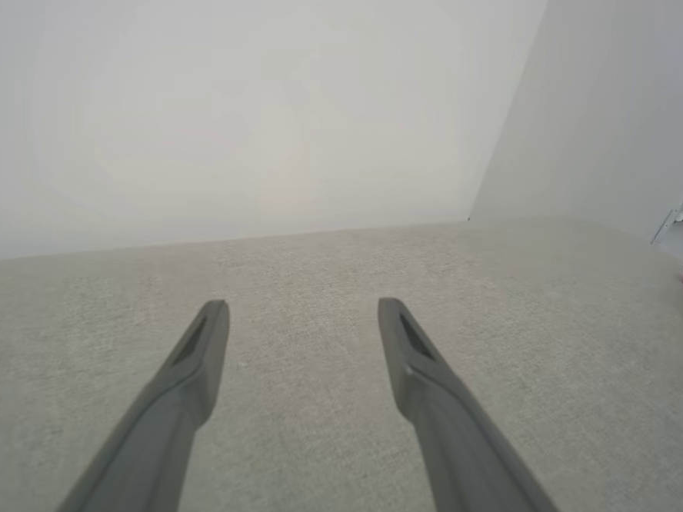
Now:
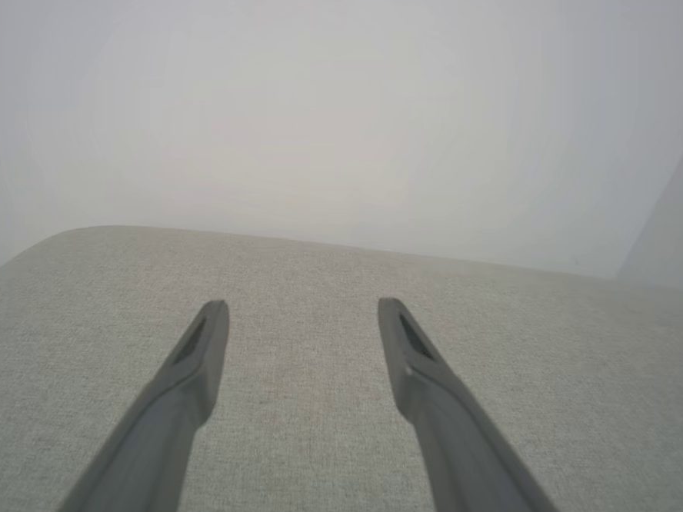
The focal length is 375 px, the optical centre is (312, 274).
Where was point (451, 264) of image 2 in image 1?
[294, 255]
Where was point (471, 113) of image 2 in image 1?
[289, 29]
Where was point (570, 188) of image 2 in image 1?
[417, 122]
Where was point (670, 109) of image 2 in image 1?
[508, 17]
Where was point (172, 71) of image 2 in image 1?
out of view
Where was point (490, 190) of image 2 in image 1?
[330, 134]
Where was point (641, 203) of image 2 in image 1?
[487, 130]
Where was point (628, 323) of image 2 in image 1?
[521, 295]
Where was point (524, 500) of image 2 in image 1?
on the gripper
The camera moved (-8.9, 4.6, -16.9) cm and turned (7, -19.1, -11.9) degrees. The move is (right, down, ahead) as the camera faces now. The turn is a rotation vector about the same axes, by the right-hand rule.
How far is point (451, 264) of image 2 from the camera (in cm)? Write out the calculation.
Match in image 1: (294, 255)
Lens distortion: small
Corrected for the turn = (294, 255) rotated by (-7, 19.1, 11.9) degrees = (421, 311)
Disparity in y = 311 - 264 = 47 px
Pixels from centre = 311 - 274 = 37 px
Depth = (focal length · move down - pixels from centre · move ahead) / disparity = (375 · 4.6 - 37 · (-16.9)) / 47 = (1725 - (-625.3)) / 47 = 2350.3 / 47 = 50.0 cm
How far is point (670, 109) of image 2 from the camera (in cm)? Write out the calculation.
Match in image 1: (508, 17)
Lens distortion: too large to triangulate
Depth ≈ 61.8 cm
